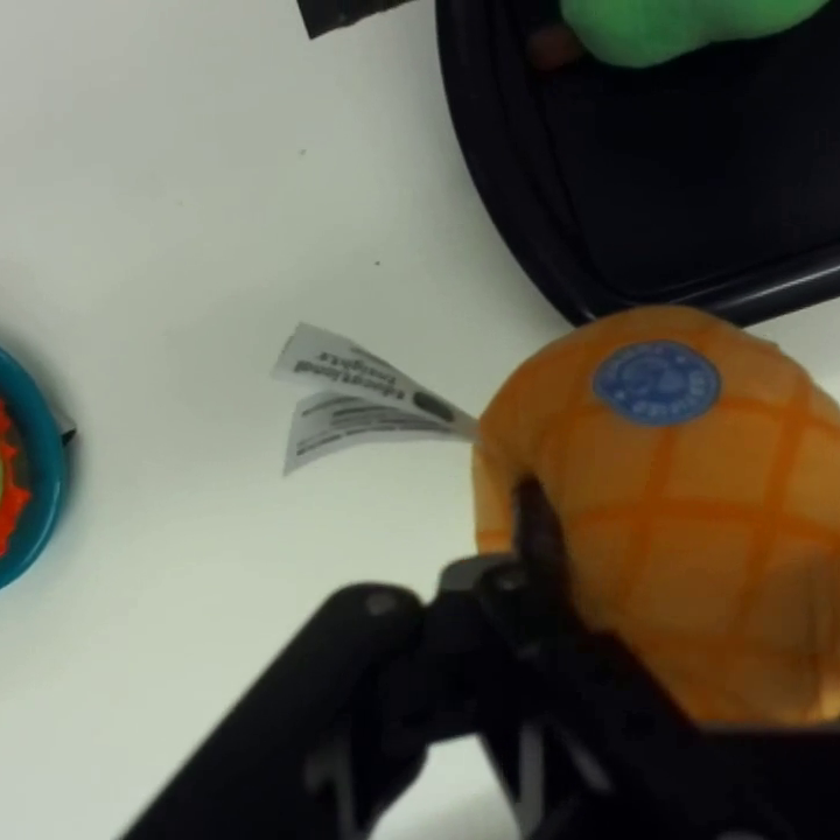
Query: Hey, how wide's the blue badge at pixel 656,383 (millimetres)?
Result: 22 millimetres
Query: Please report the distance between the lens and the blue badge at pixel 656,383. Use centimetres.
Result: 15.2 centimetres
